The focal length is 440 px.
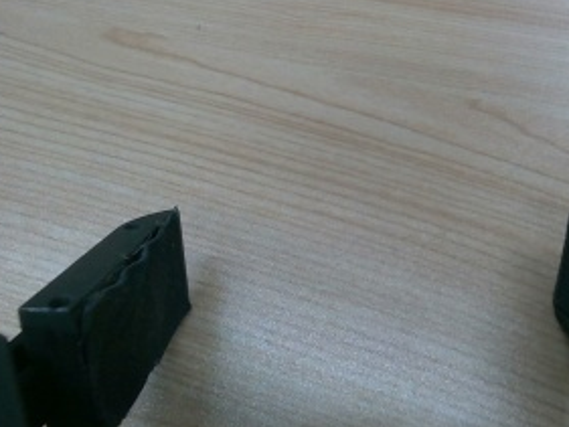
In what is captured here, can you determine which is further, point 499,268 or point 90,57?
point 90,57

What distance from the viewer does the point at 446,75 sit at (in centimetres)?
12.7

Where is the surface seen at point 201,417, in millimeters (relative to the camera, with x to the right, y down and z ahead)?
(-16, 41, 92)

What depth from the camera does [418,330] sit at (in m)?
0.09

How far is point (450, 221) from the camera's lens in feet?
0.35

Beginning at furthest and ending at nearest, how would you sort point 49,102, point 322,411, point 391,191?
point 49,102 > point 391,191 > point 322,411

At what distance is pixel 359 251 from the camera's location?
104 millimetres

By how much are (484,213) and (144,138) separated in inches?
3.66

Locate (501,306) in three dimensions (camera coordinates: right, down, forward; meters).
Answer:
(0.049, 0.021, 0.095)

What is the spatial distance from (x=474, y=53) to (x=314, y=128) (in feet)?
0.19

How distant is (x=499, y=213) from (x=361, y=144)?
40mm

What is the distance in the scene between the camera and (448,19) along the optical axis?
0.452 feet

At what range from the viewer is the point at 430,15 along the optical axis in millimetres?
140

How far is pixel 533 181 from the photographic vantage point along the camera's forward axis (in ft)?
0.35

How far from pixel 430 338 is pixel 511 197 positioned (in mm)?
43

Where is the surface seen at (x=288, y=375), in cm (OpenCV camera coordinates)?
(0.1, 3.4, 9.3)

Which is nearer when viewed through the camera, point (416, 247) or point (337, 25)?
point (416, 247)

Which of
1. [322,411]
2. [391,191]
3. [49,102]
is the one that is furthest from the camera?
[49,102]

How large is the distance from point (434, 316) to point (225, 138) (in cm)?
7.1

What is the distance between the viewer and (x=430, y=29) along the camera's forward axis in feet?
0.45

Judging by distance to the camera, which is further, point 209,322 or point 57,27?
point 57,27

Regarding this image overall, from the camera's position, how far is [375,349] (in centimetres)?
9.4

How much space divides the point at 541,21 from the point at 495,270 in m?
0.09
